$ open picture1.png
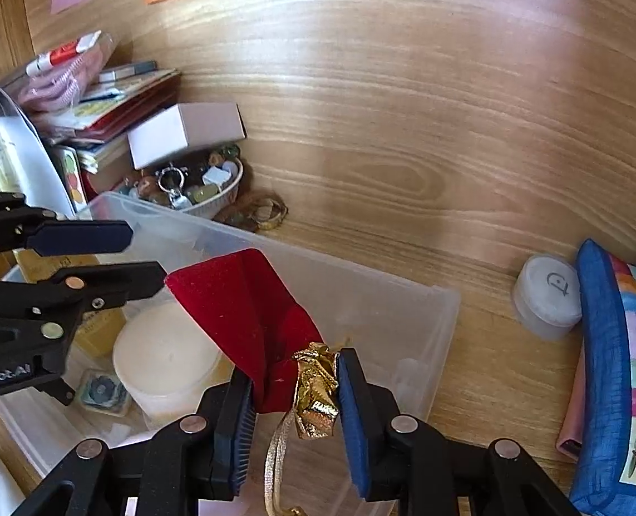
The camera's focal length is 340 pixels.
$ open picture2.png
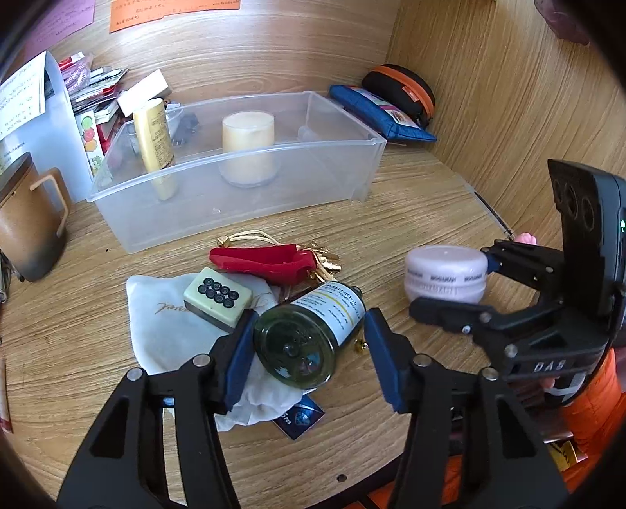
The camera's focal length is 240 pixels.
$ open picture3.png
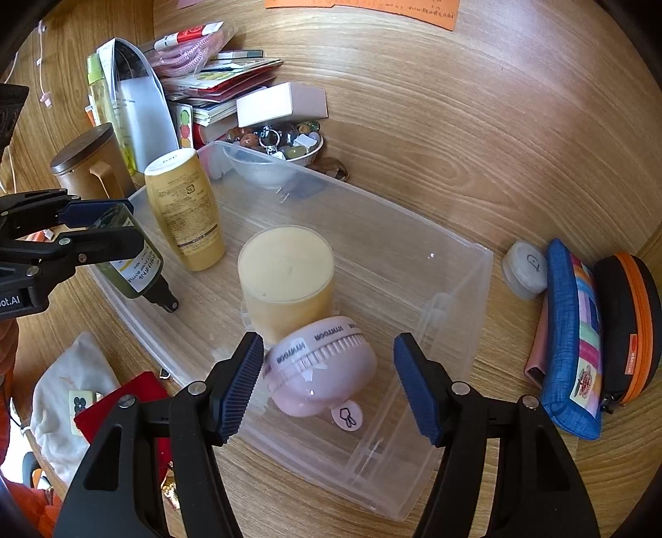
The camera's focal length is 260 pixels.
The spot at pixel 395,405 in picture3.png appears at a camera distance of 15.9 centimeters.
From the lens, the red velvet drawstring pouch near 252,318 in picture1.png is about 11.3 centimeters away.
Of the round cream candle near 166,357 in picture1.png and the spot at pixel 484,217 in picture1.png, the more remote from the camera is the spot at pixel 484,217 in picture1.png.
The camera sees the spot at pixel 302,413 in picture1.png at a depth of 9.9 centimeters.
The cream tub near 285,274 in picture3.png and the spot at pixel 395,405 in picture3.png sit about 11.9 centimeters from each other.
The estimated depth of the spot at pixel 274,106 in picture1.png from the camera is 26.3 centimeters.
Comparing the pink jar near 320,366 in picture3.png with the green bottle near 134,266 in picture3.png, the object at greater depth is the green bottle.
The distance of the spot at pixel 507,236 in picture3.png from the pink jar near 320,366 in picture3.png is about 27.1 centimeters.
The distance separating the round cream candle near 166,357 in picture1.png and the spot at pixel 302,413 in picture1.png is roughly 6.9 centimeters.
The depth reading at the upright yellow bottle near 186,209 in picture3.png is 15.1 centimeters.
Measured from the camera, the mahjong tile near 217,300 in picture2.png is 12.0 centimeters away.
